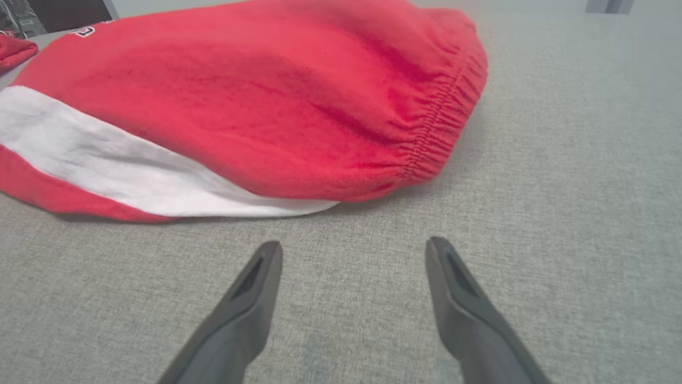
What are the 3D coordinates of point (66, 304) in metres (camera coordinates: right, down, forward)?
(-0.122, 0.050, 0.158)

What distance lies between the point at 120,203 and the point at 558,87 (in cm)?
25.9

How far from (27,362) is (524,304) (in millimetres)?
201

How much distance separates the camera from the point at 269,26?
6.42 inches

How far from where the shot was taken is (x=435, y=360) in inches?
4.83

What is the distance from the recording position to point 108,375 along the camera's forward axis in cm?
13.7

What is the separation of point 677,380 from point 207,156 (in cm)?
19.0

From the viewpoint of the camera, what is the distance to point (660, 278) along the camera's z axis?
13.0 centimetres

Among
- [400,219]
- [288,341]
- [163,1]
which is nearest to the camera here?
[288,341]

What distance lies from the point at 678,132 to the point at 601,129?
4.0 centimetres

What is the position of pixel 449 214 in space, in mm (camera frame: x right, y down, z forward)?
(49, 10, 159)

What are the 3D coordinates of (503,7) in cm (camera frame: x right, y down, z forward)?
(27.3, -30.9, 58.1)

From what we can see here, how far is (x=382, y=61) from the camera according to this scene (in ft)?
0.504

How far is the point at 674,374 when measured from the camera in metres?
0.110

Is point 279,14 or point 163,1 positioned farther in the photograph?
point 163,1

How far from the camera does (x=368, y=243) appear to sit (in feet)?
0.507

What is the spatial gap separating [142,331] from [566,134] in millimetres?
223

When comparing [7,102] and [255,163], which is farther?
[7,102]

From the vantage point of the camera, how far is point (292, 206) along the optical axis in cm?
16.7

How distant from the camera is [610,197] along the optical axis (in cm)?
15.6

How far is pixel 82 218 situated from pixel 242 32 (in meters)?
0.128

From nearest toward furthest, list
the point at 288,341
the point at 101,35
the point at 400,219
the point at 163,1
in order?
the point at 288,341, the point at 400,219, the point at 101,35, the point at 163,1
